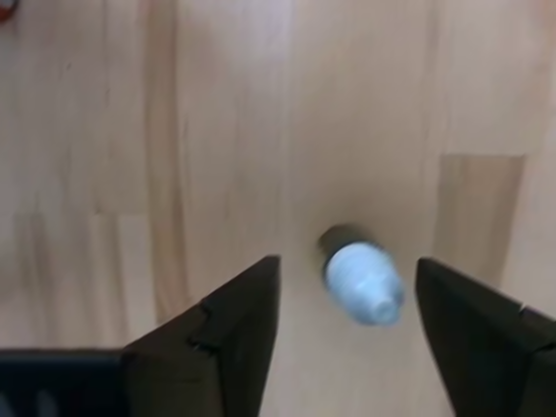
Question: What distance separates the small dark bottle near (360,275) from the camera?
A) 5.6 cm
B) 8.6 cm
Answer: B

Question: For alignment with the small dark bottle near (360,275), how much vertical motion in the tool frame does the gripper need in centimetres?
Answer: 1.2 cm up.

